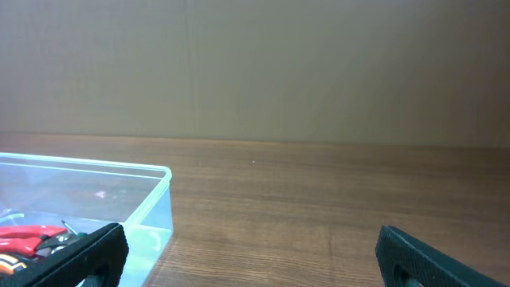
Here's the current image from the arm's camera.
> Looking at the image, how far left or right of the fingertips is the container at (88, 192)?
9.4 inches to the left
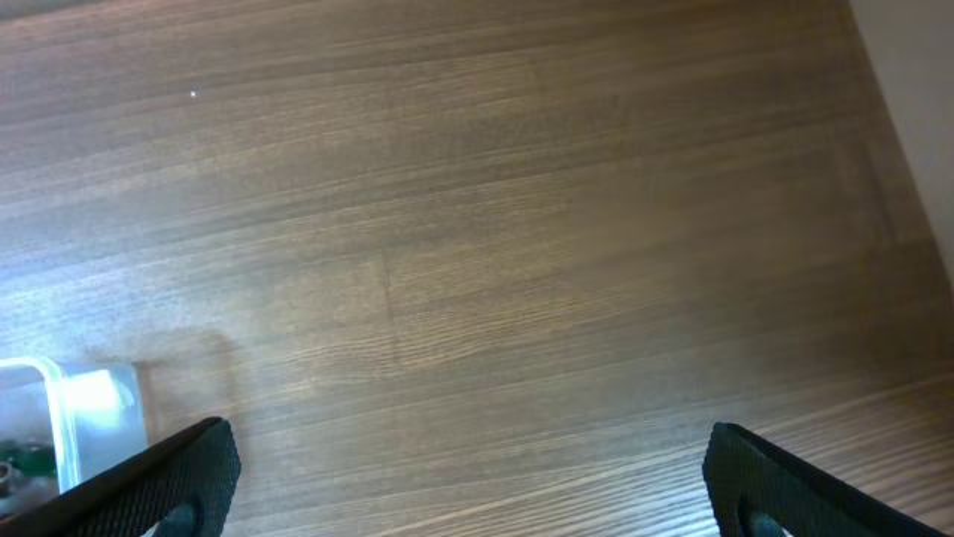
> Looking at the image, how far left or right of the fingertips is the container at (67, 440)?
9.9 inches to the left
